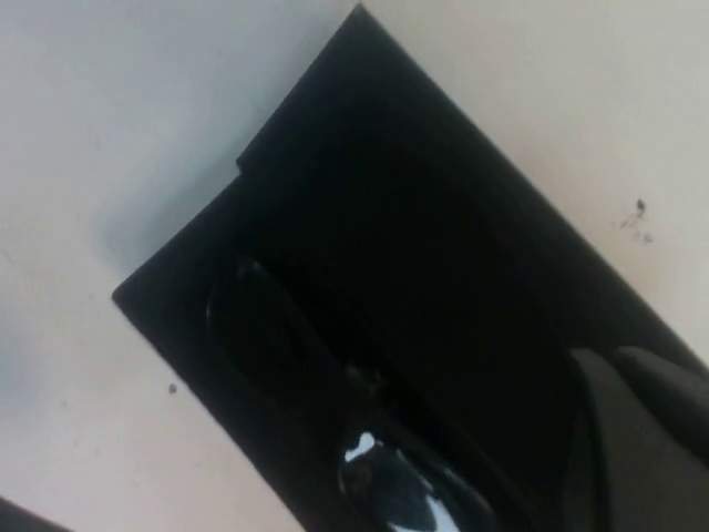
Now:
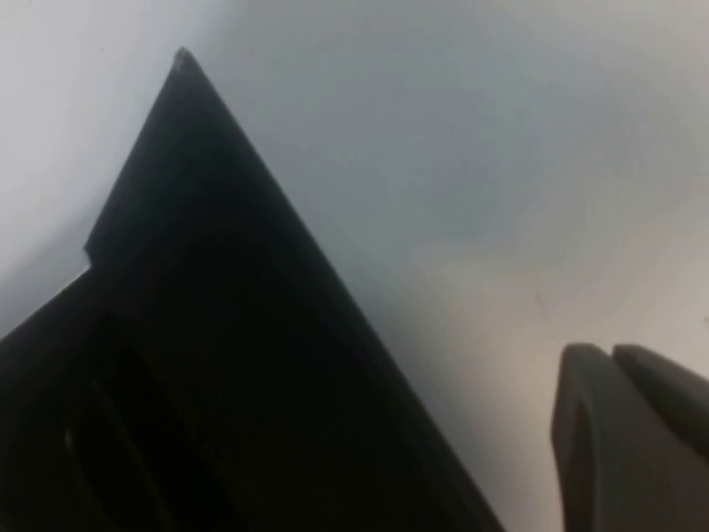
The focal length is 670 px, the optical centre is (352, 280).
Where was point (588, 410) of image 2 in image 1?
on the gripper
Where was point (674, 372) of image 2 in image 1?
on the gripper
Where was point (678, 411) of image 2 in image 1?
on the gripper
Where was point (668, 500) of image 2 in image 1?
on the gripper
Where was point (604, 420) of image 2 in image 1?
on the gripper
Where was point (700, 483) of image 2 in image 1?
on the gripper
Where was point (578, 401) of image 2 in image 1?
on the gripper
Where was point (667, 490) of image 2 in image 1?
on the gripper
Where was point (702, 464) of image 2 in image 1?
on the gripper
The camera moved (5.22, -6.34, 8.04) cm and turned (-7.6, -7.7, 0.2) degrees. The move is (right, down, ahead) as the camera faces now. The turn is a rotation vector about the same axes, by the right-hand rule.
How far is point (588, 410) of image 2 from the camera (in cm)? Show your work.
Match in image 1: it moves with the camera, so can't triangulate
Estimated depth ≈ 9.6 cm
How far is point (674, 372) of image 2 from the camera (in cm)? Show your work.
Match in image 1: it moves with the camera, so can't triangulate
Estimated depth ≈ 10.2 cm
